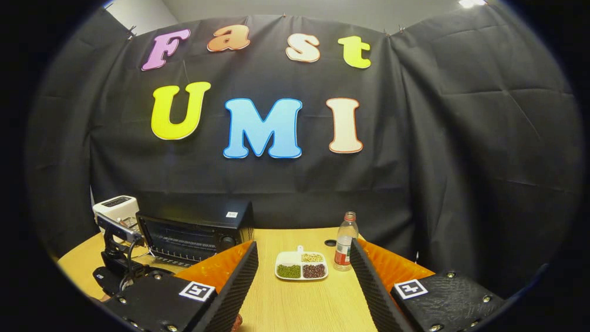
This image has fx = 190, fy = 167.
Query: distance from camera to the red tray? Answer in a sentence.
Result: This photo doesn't show any red tray.
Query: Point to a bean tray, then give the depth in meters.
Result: (x=301, y=266), 0.490 meters
